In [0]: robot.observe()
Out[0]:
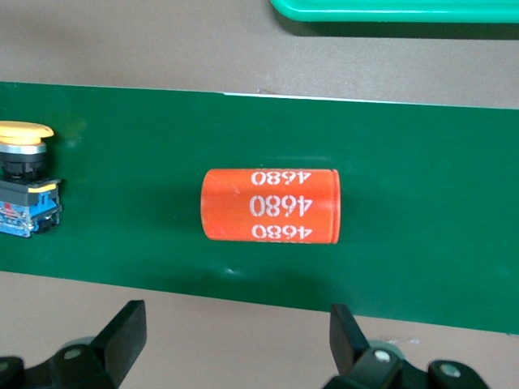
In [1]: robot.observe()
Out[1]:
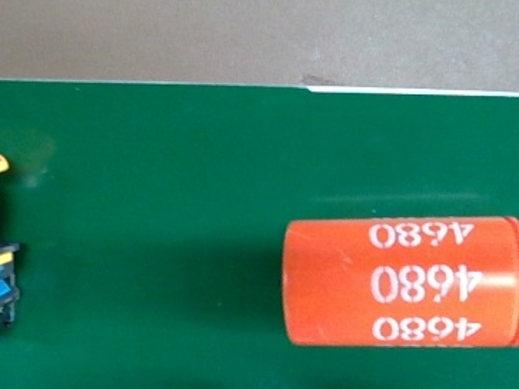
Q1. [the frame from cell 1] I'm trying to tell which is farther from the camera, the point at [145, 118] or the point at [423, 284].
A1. the point at [145, 118]

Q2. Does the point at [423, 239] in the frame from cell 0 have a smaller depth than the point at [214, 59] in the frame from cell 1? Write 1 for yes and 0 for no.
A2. 1

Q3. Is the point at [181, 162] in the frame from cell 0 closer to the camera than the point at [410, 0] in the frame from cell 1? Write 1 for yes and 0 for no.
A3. 1

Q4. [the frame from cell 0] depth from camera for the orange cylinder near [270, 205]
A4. 17.0 cm

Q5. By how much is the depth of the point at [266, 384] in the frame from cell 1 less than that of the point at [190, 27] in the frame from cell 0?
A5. 4.4 cm

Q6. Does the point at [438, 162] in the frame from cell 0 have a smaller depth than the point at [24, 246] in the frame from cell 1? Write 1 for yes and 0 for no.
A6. 1

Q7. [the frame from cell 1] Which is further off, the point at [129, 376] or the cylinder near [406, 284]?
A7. the point at [129, 376]

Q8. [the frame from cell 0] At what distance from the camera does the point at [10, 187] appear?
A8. 20.9 cm

